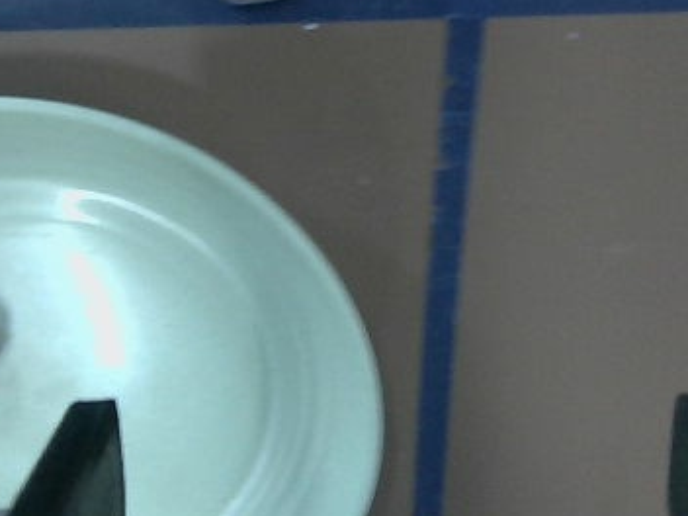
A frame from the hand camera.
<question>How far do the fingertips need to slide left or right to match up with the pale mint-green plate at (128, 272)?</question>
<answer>left: 2.7 inches</answer>
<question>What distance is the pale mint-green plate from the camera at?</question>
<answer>9.8 inches</answer>
